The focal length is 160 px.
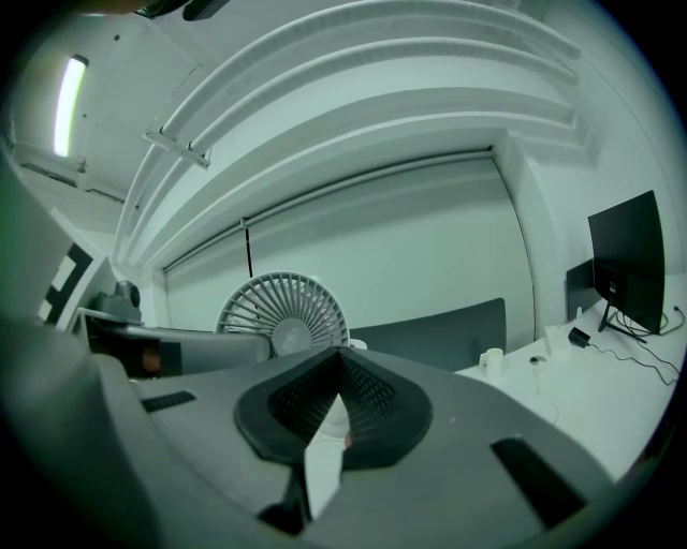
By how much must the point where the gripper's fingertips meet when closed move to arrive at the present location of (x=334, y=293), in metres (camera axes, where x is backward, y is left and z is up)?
(-0.771, 0.041, -0.073)

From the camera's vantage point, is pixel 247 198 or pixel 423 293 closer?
pixel 423 293

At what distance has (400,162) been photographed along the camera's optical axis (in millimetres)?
790

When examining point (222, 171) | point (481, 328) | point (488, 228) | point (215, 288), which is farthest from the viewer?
point (215, 288)

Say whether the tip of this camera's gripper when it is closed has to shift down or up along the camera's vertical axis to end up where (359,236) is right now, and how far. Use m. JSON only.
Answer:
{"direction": "up", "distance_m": 0.235}

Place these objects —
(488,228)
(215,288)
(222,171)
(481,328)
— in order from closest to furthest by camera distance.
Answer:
(481,328)
(488,228)
(222,171)
(215,288)

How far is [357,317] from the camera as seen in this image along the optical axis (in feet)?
2.747

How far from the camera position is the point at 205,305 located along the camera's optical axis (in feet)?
3.918

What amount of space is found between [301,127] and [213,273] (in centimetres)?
129.3

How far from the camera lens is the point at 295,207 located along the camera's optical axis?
97.2cm

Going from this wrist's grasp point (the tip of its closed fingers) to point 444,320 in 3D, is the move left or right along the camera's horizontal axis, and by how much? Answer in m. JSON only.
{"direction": "right", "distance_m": 0.358}

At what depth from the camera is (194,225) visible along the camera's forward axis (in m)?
0.988

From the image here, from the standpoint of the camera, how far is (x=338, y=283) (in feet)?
2.868

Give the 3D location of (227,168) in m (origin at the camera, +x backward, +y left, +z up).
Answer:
(-0.779, 0.719, 0.630)

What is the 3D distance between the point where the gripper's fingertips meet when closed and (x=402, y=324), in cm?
49.0

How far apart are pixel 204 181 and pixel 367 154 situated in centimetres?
110.0

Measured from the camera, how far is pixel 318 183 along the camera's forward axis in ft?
2.941

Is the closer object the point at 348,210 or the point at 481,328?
the point at 481,328

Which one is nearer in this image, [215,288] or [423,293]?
[423,293]

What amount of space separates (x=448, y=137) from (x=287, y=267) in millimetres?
1164

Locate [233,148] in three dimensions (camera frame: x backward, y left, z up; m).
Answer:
(-0.778, 0.708, 0.788)

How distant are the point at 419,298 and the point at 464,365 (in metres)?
0.366

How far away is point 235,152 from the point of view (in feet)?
2.513

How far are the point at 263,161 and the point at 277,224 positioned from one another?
410 mm

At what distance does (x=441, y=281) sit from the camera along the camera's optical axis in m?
0.733

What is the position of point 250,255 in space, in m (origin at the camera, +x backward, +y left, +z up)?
(-1.056, 0.655, 0.103)

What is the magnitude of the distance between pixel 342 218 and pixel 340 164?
291mm
